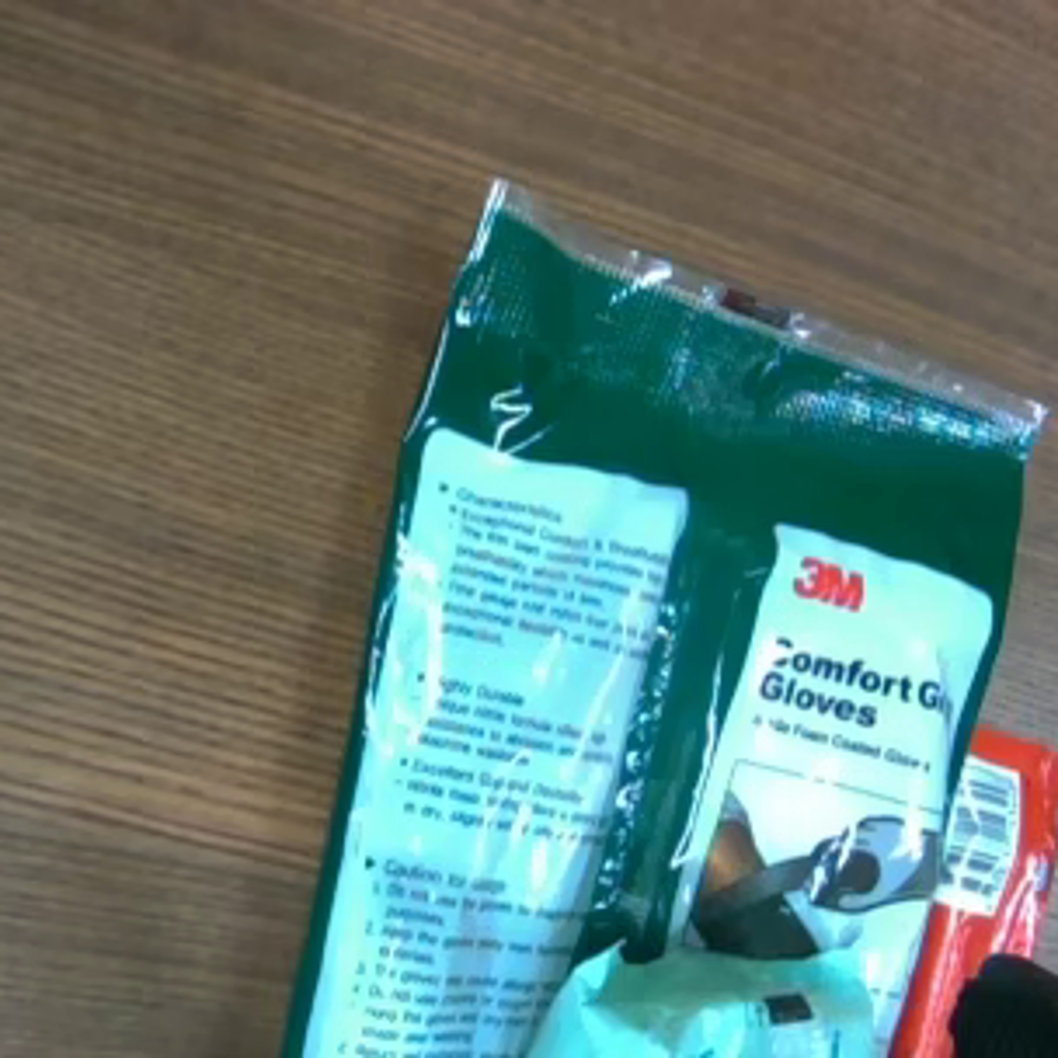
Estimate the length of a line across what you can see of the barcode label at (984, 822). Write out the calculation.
Actual size ≈ 3.1 cm
Edges: (968, 911), (994, 767)
Size in pixels = √((994 - 968)² + (911 - 767)²) = 146 px
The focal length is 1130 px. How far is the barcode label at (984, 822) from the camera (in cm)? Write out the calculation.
Distance from the camera = focal length · actual size / size in pixels = 1130 · 3.1 / 146 = 24.0 cm
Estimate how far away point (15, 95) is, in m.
0.192
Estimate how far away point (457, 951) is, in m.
0.199
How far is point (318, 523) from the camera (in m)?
0.208
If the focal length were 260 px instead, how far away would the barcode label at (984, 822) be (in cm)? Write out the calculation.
Distance from the camera = focal length · actual size / size in pixels = 260 · 3.1 / 146 = 5.5 cm
